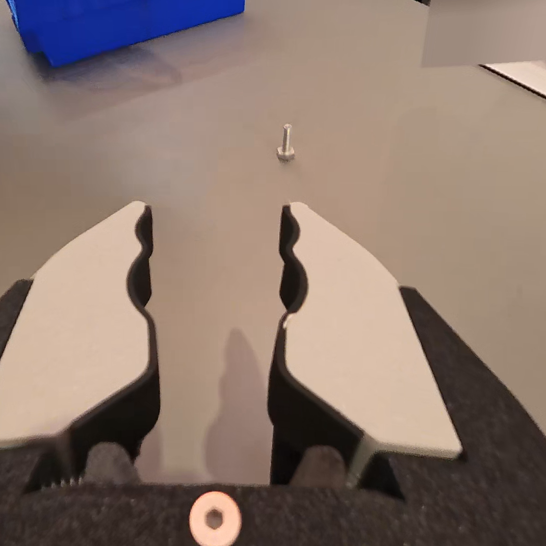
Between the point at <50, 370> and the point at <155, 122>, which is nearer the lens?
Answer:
the point at <50, 370>
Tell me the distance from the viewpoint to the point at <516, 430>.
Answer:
73 mm from the camera.
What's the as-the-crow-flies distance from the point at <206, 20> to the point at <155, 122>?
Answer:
The distance is about 217 mm.
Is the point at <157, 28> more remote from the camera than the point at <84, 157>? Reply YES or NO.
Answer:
YES
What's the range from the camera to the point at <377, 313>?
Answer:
It's roughly 90 mm from the lens.
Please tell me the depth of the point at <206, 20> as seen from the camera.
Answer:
It's roughly 502 mm from the lens.
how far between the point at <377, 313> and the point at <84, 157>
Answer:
It's about 352 mm.
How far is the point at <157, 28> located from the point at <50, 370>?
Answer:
approx 533 mm
